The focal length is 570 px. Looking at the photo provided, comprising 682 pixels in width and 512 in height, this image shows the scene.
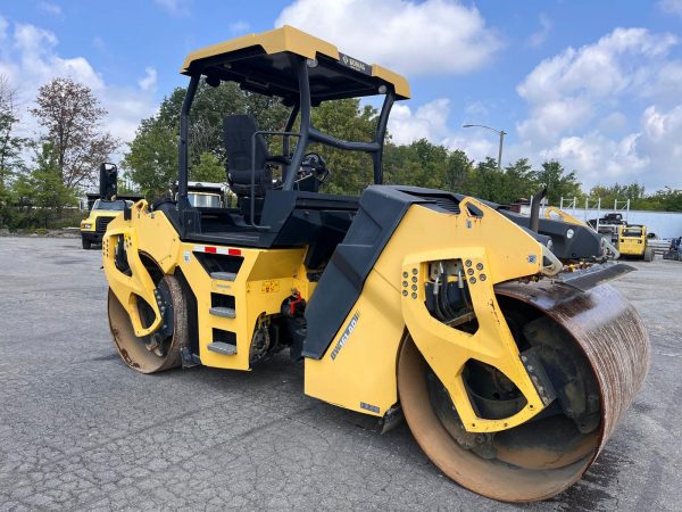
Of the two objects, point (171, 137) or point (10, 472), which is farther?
point (171, 137)

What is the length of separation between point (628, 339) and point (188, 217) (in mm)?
3249

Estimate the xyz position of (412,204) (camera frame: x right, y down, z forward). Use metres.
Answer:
(0.39, -0.28, 3.11)

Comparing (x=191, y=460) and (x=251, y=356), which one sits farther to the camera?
(x=251, y=356)

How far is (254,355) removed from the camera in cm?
433

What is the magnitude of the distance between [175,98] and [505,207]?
137 feet

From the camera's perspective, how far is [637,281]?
46.1ft

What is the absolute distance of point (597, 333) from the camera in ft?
9.40

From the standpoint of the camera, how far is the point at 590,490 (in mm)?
3049

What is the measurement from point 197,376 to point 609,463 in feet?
10.4

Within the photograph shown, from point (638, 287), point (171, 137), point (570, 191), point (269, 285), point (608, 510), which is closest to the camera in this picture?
point (608, 510)

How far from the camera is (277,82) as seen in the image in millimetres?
5125

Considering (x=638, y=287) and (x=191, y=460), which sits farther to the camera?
(x=638, y=287)

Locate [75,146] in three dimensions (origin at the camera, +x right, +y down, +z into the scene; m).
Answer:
(-15.73, -6.50, 33.88)

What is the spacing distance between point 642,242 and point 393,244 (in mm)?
22627

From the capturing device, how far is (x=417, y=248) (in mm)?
3059

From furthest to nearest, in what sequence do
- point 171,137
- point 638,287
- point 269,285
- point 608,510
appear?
point 171,137
point 638,287
point 269,285
point 608,510

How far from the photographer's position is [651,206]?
5025 cm

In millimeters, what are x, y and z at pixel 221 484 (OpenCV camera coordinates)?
(-634, 1205, 3023)

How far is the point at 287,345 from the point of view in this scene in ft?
15.1

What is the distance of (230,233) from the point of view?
470 centimetres

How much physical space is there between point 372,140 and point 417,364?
256 cm

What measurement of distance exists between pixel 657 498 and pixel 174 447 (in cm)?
271
